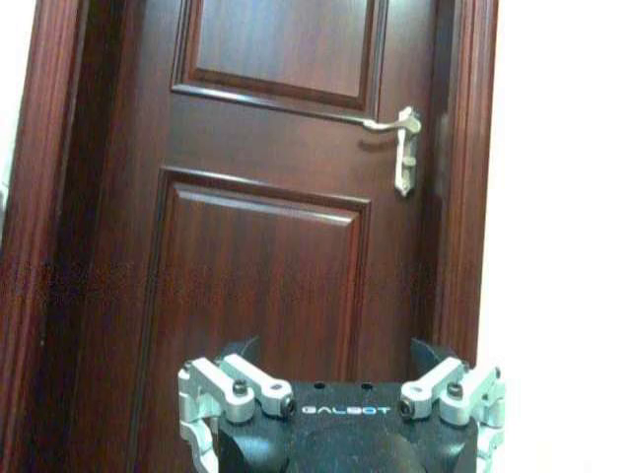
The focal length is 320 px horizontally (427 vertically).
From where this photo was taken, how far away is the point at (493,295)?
583 mm
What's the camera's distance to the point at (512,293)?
585 mm
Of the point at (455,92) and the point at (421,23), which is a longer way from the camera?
the point at (421,23)
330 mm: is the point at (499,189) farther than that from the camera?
yes
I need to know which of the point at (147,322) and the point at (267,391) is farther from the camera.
the point at (147,322)
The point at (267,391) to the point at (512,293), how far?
589 mm
